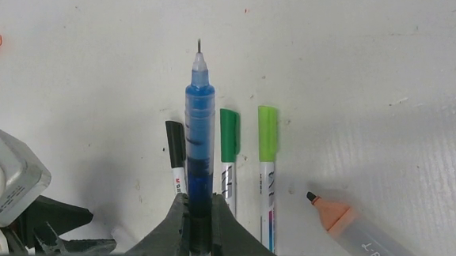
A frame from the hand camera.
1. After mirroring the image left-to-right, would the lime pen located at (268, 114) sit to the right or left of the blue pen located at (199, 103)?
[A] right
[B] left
[B]
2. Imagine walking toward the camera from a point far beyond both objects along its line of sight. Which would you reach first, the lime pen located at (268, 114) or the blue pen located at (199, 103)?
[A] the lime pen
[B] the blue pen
[A]
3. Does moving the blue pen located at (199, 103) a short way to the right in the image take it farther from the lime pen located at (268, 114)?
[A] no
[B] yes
[A]
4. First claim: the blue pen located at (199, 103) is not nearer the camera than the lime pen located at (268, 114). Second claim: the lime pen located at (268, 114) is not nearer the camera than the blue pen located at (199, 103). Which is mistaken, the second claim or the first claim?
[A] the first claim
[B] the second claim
[A]
